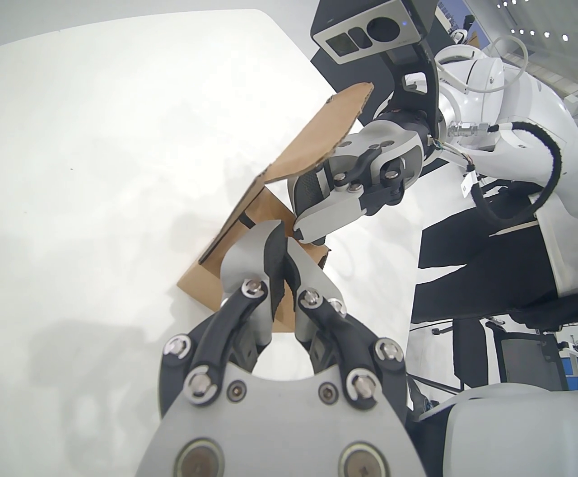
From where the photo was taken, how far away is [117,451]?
0.131 meters

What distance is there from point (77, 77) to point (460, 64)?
38.1cm

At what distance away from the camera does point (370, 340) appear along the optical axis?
0.248ft

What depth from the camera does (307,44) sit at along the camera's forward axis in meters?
2.078

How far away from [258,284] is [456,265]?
0.924 meters

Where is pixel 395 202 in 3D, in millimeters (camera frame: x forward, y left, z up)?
(149, -79, 27)

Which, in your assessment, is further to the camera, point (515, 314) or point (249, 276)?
point (515, 314)

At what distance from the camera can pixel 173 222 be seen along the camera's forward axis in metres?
0.204

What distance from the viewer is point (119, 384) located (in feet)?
0.478

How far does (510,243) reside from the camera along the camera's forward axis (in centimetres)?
55.2

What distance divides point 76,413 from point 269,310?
6.37 inches

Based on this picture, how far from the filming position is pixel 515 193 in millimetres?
565

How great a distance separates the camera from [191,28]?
0.951ft

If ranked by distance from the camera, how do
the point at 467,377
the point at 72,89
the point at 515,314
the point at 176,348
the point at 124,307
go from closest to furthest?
the point at 176,348 → the point at 124,307 → the point at 72,89 → the point at 515,314 → the point at 467,377

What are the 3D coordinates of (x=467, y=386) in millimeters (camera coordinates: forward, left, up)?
(1071, -998, -779)

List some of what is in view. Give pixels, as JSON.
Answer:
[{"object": "carton", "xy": [263, 208]}]

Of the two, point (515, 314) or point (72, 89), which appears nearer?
point (72, 89)

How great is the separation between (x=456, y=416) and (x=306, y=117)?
1.833 feet
